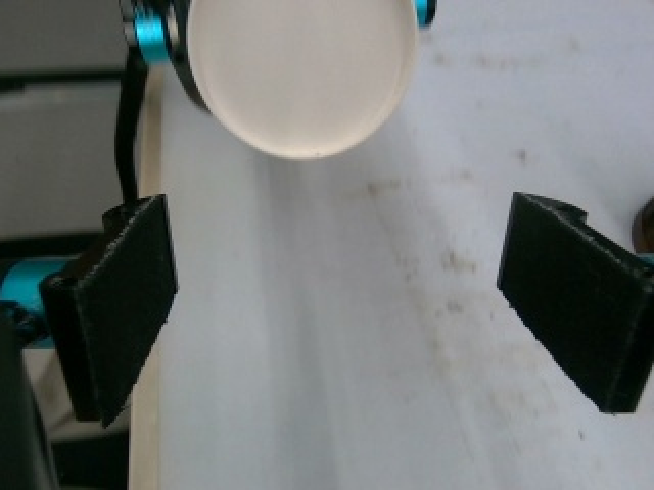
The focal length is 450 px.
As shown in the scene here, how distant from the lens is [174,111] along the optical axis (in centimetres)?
34.3

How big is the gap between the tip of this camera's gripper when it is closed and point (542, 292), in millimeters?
46

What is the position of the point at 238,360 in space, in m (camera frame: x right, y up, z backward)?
(-0.046, -0.060, -0.229)

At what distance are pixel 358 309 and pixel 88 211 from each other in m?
0.99

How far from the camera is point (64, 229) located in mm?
1002

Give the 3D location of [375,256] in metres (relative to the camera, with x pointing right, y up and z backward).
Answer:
(0.029, -0.007, -0.273)

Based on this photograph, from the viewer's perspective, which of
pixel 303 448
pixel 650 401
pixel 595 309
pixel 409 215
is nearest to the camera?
pixel 595 309

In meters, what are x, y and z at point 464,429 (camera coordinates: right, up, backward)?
(0.066, -0.089, -0.216)

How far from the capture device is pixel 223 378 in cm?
22.3

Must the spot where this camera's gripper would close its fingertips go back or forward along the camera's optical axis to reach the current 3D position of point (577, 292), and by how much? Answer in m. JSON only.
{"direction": "back", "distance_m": 0.030}

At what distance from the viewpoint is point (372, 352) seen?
0.776ft

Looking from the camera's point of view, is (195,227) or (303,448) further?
(195,227)

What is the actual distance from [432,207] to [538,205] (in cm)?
20.8

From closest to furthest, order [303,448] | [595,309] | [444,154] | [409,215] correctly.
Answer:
1. [595,309]
2. [303,448]
3. [409,215]
4. [444,154]

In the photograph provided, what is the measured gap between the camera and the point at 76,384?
0.223 feet

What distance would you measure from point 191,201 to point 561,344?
248 millimetres

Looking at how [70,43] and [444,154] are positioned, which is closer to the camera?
[444,154]

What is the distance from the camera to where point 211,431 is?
20.7 cm

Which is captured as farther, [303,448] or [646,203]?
[646,203]

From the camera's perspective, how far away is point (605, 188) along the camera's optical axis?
1.039 ft

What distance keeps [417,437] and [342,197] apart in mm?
155

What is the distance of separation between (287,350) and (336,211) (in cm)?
10.1

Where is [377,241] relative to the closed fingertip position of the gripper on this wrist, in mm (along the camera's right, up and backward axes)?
(28, 8, -166)

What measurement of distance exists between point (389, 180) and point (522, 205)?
8.57 inches

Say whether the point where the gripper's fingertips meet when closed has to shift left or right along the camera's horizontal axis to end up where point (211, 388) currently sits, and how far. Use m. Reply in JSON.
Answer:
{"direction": "left", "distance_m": 0.060}

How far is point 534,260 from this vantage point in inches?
3.67

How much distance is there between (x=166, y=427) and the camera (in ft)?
0.68
